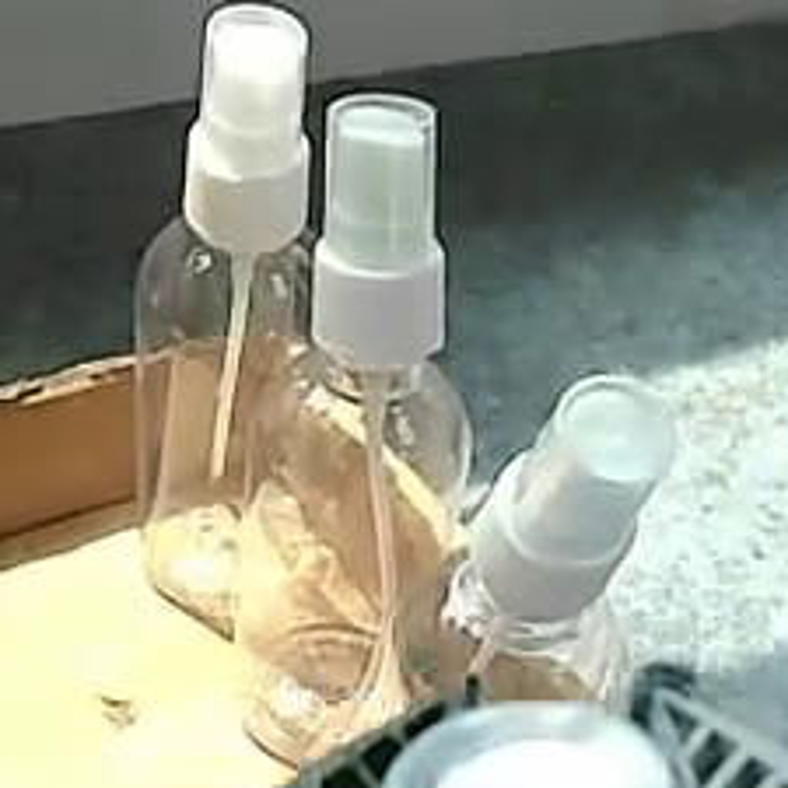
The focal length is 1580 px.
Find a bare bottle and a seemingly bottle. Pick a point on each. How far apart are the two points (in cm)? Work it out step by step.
Bare bottle: at (218, 274), depth ≈ 30.3 cm
Seemingly bottle: at (358, 467), depth ≈ 29.3 cm
Gap in the image plane ≈ 4.7 cm
Depth gap = 30.3 - 29.3 = 1.0 cm
Distance = sqrt(gap in the image plane^2 + depth gap^2) = sqrt(4.7^2 + 1.0^2) = 4.8 cm
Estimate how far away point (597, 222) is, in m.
0.49
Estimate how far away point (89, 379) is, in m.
0.35
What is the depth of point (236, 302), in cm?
30.6
